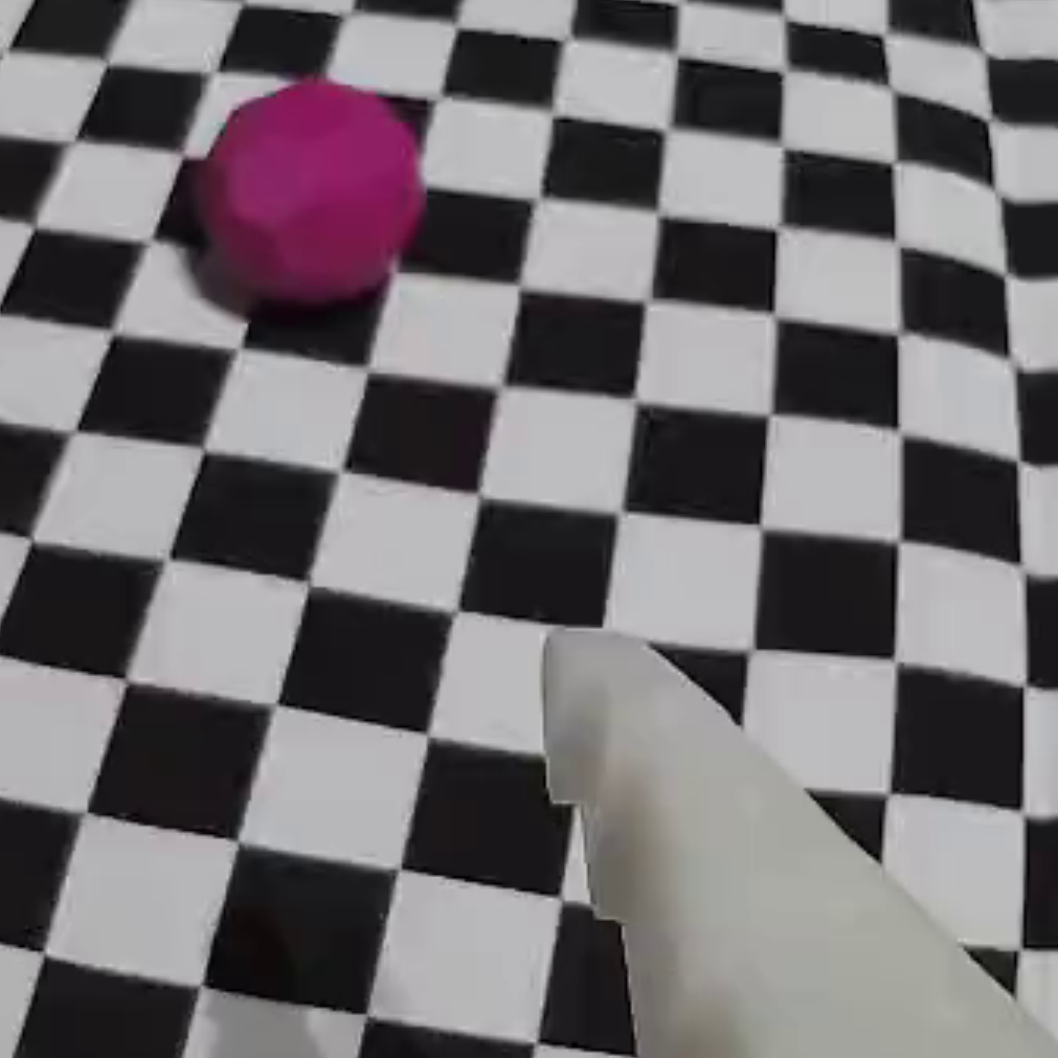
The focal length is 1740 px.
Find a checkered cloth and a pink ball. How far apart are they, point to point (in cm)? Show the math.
Checkered cloth: at (817, 343), depth ≈ 25.9 cm
Pink ball: at (315, 177), depth ≈ 24.5 cm
Gap across the image ≈ 7.9 cm
Depth gap = 25.9 − 24.5 = 1.4 cm
Total distance = √(gap across the image² + depth gap²) = √(7.9² + 1.4²) = 8.0 cm
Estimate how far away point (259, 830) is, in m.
0.208
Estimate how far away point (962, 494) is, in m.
0.240
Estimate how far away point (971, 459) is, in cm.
24.4
